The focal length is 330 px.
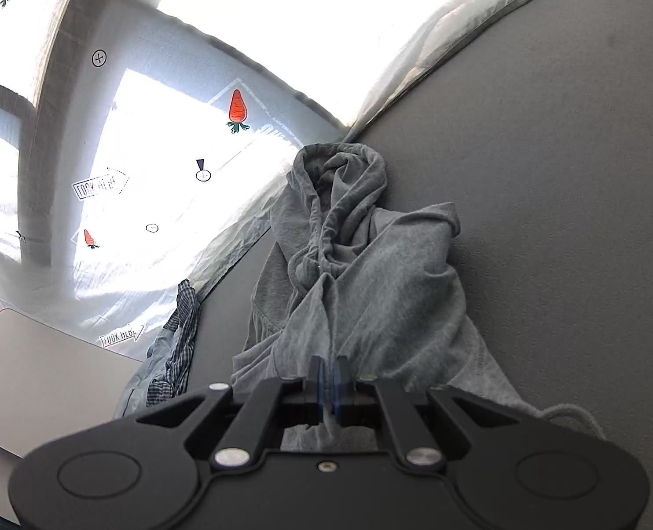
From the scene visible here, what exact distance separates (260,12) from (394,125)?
9.09 inches

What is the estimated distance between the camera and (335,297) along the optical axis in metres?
0.231

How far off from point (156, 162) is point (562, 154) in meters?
0.555

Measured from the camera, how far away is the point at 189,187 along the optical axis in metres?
0.541

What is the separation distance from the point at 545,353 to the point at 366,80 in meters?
0.400

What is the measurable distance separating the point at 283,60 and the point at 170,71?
0.525 feet

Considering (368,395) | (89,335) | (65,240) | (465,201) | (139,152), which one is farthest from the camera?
(89,335)

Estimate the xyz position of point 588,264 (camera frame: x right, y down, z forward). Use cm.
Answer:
(14.6, -0.2, 14.0)

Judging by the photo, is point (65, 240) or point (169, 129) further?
point (65, 240)

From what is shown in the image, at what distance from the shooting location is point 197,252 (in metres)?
0.685

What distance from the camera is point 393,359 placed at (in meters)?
0.171

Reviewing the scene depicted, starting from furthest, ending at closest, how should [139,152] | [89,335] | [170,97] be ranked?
1. [89,335]
2. [139,152]
3. [170,97]

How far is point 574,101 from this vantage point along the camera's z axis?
0.178 metres

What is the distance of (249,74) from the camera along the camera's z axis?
15.16 inches

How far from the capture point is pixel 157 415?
7.1cm

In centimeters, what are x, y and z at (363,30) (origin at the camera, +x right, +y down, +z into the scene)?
(4.6, -30.4, 34.1)

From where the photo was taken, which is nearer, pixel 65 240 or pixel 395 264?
pixel 395 264

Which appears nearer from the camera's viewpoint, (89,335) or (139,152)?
(139,152)

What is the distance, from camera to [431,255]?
0.596ft

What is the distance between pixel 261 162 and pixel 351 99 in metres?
0.182

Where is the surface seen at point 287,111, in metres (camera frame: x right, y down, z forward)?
(-0.056, -0.222, 0.433)

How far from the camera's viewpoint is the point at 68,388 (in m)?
0.604

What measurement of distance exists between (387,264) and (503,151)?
0.141 m
